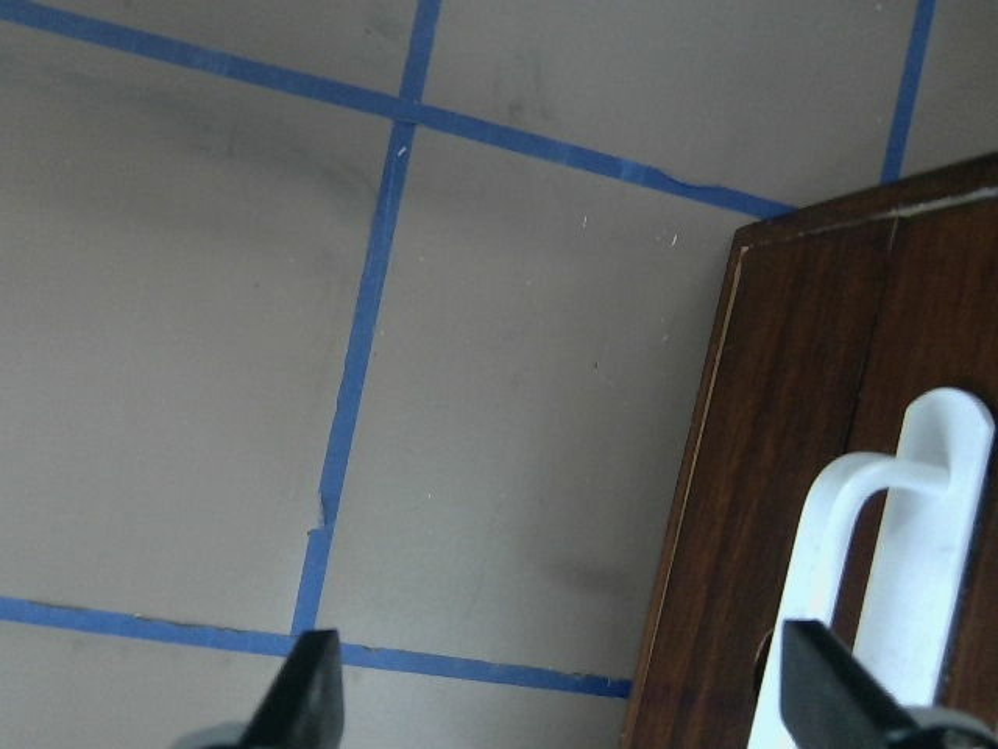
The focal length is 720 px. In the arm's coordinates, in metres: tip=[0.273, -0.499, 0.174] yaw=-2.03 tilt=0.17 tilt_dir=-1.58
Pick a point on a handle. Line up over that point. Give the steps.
Handle: at (905, 578)
Spot straight below the gripper: (472, 494)
Error right in the picture ~ 0.098 m
Error up in the picture ~ 0.004 m
Picture right, in the arm's axes = (cos(yaw), sin(yaw)) = (cos(-2.03), sin(-2.03)) = (-0.443, -0.896)
Picture up, in the arm's axes = (-sin(yaw), cos(yaw)) = (0.896, -0.443)
Move = error right * picture right + error up * picture up = 0.098 * (-0.443, -0.896) + 0.004 * (0.896, -0.443) = (-0.040, -0.090) m
New position = tip + move = (0.273, -0.499) + (-0.040, -0.090) = (0.233, -0.589) m
Distance to move = sqrt((-0.040)**2 + (-0.090)**2) = 0.098 m
Lined up before moving (within 0.02 m)? 0.098 >= 0.02, so no
